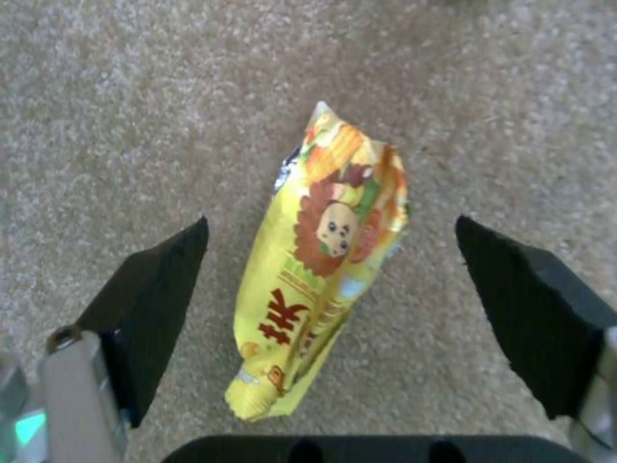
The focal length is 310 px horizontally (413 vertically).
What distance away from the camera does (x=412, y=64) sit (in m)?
0.165

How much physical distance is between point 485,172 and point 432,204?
0.094 feet

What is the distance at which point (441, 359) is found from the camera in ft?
0.513

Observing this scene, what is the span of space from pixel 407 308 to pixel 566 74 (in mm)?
116

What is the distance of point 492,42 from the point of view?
159 mm

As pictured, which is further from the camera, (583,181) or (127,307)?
(583,181)

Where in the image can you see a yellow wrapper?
(321, 269)

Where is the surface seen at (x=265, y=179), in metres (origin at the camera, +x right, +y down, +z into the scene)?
(-0.024, -0.021, 0.172)

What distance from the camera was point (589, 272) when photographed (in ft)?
0.484

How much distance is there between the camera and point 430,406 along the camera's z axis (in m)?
0.156

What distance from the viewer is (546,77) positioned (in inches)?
6.05

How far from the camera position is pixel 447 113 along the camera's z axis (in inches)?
6.37

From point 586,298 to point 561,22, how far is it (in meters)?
0.131

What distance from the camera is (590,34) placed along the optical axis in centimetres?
15.1

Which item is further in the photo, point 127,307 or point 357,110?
point 357,110

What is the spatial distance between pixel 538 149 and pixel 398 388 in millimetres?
114

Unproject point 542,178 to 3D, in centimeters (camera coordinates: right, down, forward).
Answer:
(11.4, -1.9, 15.2)
